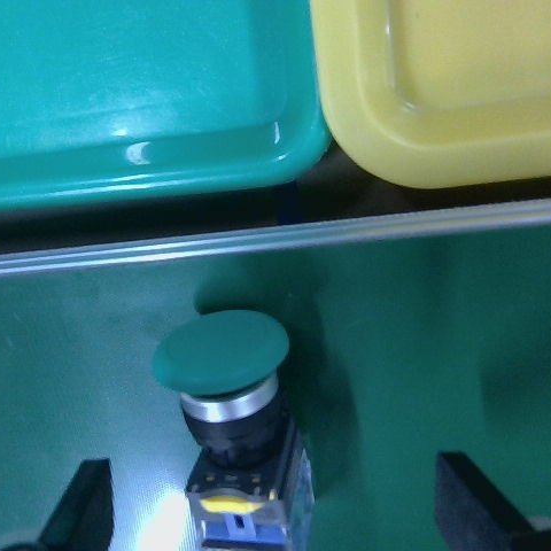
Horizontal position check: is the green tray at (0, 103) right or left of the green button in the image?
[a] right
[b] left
[b]

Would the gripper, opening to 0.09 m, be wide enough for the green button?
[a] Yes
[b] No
[a]

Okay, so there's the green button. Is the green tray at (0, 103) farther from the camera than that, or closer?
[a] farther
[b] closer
[a]

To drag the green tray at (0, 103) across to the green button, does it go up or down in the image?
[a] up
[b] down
[b]

